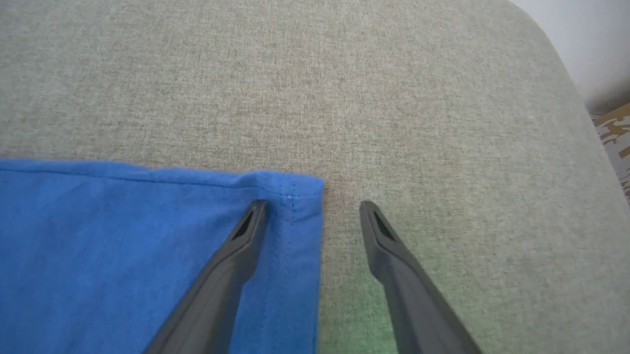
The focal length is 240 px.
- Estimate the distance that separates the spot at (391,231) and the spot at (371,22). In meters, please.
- 0.143 m
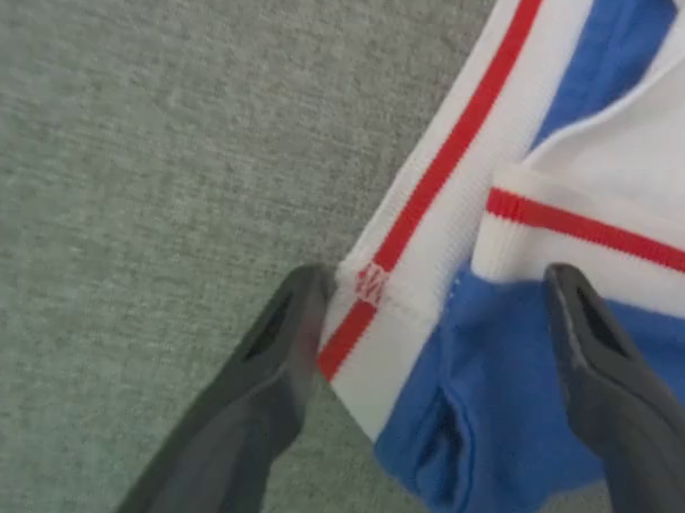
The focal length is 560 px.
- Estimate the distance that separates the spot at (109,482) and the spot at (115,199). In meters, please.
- 0.048 m
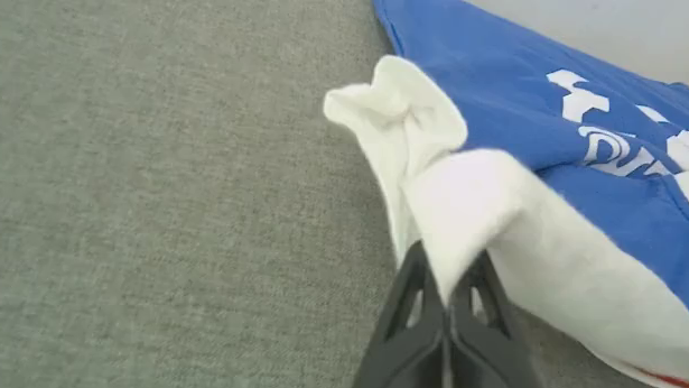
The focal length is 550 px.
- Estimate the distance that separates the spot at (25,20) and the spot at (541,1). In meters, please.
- 0.444 m
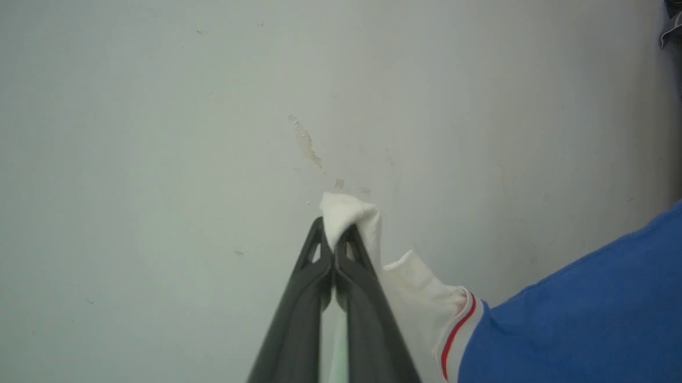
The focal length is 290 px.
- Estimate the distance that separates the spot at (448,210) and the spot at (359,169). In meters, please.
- 0.176 m
